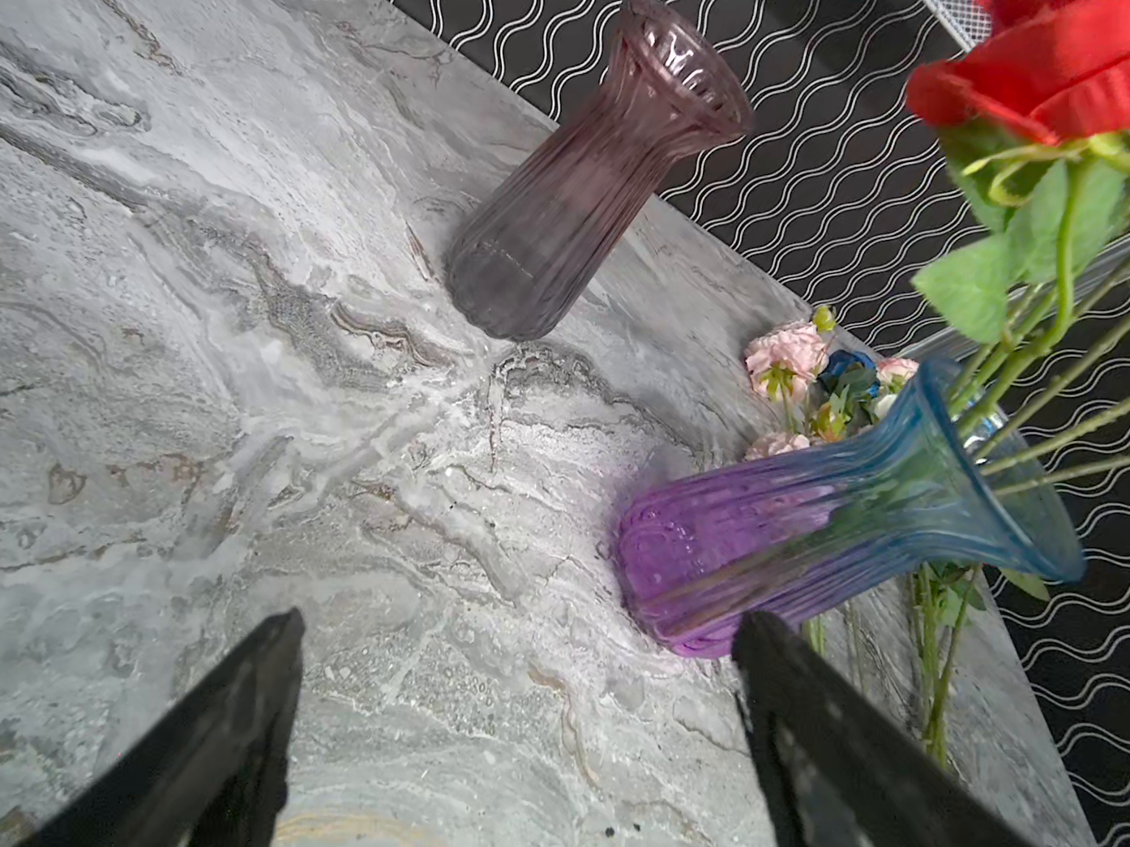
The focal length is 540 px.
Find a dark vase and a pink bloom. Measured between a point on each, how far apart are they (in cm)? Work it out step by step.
Dark vase: at (669, 103), depth ≈ 27.2 cm
Pink bloom: at (793, 349), depth ≈ 60.4 cm
Offset in the image plane ≈ 25.4 cm
Depth offset = 60.4 - 27.2 = 33.2 cm
Distance = sqrt(offset in the image plane^2 + depth offset^2) = sqrt(25.4^2 + 33.2^2) = 41.8 cm
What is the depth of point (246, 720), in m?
0.07
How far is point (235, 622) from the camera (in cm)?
24.2
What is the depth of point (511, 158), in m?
0.56
